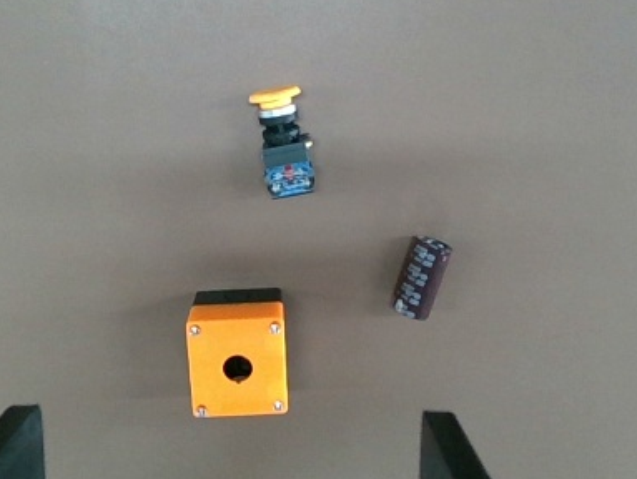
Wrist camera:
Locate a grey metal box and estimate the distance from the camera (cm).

I can't spot any grey metal box.

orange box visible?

yes

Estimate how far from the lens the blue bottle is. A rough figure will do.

I don't see any blue bottle in this image.

